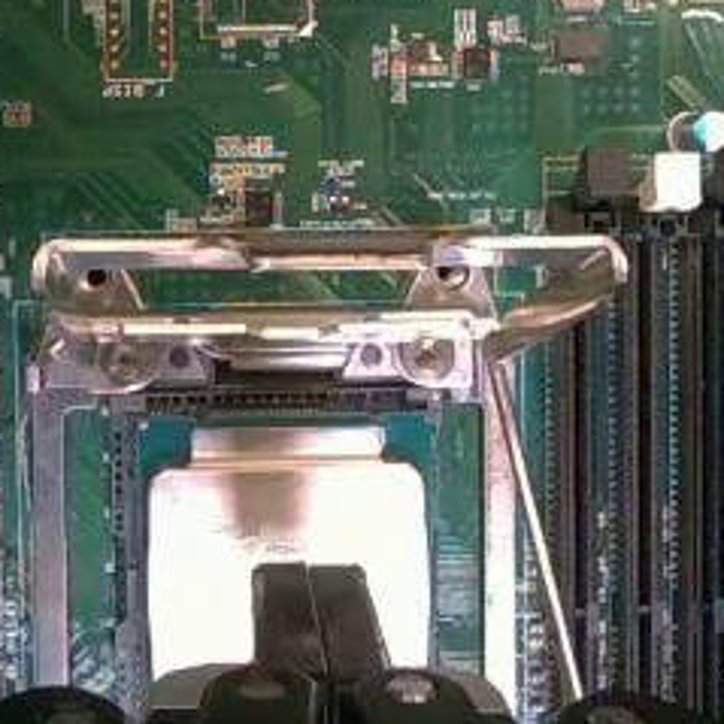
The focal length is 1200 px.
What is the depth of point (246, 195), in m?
0.188
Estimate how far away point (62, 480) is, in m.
0.187
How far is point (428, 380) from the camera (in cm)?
18.4
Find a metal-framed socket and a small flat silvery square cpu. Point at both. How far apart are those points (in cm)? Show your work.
Metal-framed socket: at (313, 289), depth ≈ 18.9 cm
Small flat silvery square cpu: at (228, 528), depth ≈ 17.8 cm
Gap across the image ≈ 3.8 cm
Depth gap = 18.9 - 17.8 = 1.1 cm
Total distance = √(gap across the image² + depth gap²) = √(3.8² + 1.1²) = 4.0 cm
